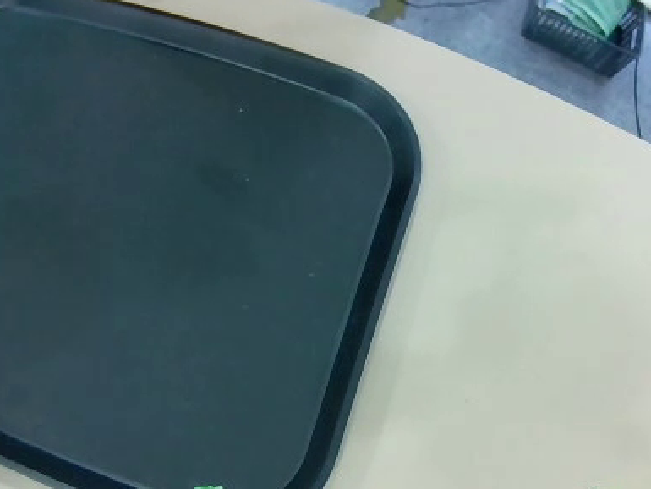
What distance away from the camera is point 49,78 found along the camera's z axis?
34.2cm

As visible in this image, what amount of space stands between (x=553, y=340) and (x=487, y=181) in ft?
0.34

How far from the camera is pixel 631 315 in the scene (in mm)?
341

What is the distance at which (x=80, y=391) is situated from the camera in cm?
29.1

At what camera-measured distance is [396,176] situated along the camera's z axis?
342 millimetres

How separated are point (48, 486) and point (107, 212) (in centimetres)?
14.8

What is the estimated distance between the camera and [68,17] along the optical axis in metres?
0.35

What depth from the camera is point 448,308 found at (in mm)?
329

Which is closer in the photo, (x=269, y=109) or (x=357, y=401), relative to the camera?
(x=357, y=401)

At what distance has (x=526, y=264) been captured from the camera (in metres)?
0.34

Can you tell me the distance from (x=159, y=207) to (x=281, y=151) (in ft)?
0.24

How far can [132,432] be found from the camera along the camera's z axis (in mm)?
289

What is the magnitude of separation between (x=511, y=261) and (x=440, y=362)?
7.5 centimetres

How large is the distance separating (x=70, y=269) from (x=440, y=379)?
0.685 feet

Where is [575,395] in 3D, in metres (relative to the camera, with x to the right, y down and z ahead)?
(0.143, 0.085, 0.322)

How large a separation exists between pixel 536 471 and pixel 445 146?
19.7 centimetres

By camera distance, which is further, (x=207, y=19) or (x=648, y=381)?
(x=207, y=19)

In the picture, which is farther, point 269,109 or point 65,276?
point 269,109

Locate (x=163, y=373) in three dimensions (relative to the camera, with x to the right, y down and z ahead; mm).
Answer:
(-84, 63, 299)

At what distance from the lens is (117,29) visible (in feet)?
1.17

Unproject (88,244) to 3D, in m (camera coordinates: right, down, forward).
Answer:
(-0.129, -0.003, 0.315)

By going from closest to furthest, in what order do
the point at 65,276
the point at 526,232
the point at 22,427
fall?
1. the point at 22,427
2. the point at 65,276
3. the point at 526,232

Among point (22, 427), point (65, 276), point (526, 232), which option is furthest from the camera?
point (526, 232)
